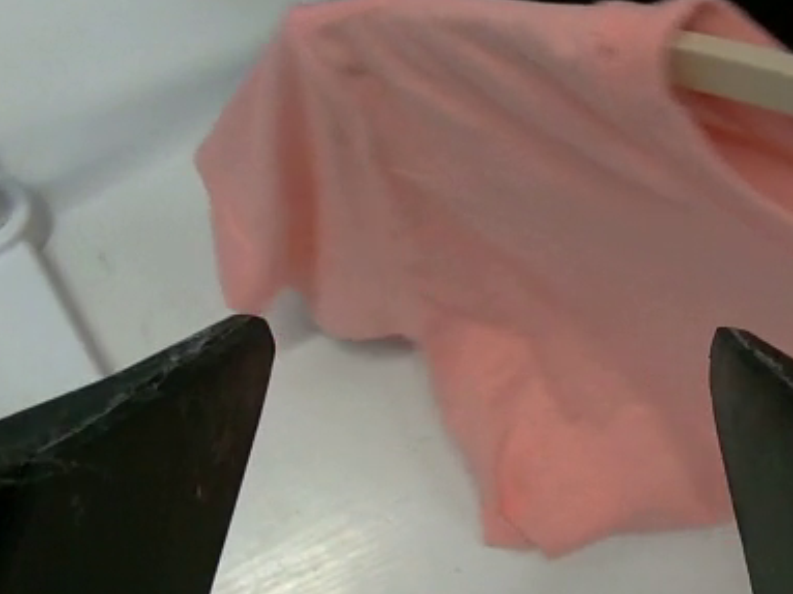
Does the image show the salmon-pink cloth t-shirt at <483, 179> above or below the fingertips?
Above

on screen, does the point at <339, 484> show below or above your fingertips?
Below

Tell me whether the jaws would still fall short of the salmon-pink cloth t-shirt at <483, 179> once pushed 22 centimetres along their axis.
No

